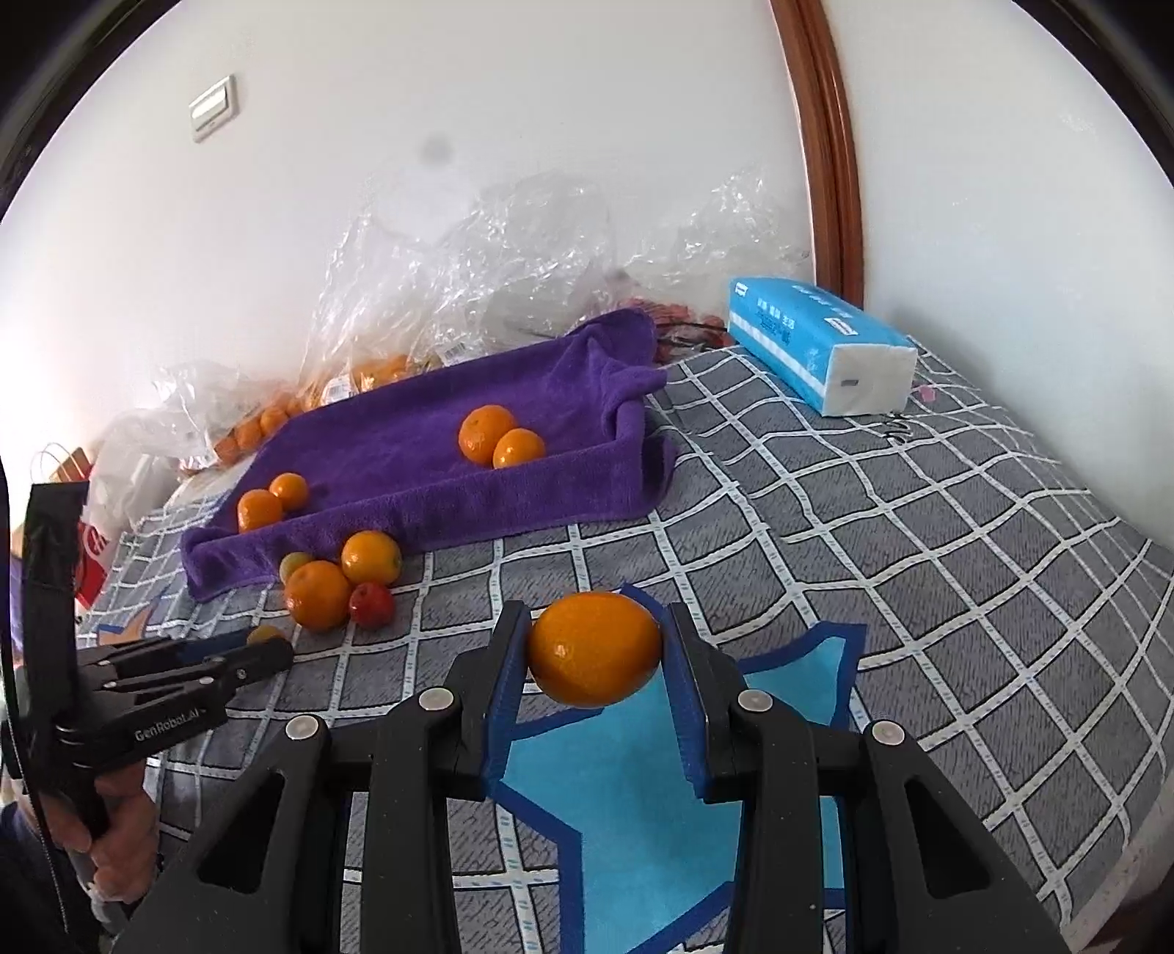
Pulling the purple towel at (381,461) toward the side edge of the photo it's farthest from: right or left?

right

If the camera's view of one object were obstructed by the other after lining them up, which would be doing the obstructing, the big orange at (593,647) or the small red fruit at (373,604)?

the big orange

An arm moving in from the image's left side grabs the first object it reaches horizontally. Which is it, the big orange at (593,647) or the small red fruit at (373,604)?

the small red fruit

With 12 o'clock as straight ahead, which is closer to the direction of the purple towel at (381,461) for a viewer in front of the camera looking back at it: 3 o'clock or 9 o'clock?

3 o'clock

